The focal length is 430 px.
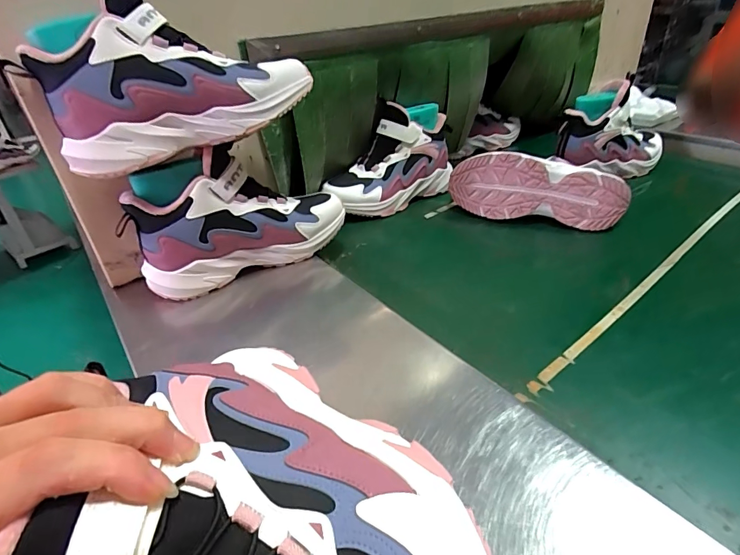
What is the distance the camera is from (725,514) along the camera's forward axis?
0.29 m

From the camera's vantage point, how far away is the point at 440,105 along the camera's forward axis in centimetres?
72.1

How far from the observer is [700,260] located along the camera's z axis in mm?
541

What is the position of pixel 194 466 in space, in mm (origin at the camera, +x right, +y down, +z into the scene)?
(-79, 85, 192)

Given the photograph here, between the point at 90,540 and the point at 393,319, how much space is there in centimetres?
31.2

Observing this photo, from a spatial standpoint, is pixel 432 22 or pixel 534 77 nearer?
pixel 432 22

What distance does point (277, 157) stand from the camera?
56.8 cm

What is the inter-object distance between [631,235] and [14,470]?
2.233 ft

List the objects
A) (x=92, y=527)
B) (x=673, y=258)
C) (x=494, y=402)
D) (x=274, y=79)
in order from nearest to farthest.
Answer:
(x=92, y=527), (x=494, y=402), (x=274, y=79), (x=673, y=258)

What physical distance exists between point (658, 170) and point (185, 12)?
882 millimetres

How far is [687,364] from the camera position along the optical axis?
1.289 feet

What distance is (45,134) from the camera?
408 mm

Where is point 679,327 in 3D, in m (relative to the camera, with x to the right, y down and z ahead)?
(0.315, 0.051, 0.437)

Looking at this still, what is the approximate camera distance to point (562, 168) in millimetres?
607

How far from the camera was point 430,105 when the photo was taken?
711 mm

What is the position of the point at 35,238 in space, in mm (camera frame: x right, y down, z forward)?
(-1672, -196, 2133)

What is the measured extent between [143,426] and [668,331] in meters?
0.47

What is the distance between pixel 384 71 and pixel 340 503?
1.957 ft

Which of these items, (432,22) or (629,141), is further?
(629,141)

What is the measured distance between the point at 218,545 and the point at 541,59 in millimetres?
946

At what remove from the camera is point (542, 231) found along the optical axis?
0.64 m

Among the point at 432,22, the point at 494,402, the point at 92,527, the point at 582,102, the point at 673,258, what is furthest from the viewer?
the point at 582,102

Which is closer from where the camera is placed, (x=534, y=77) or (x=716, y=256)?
(x=716, y=256)
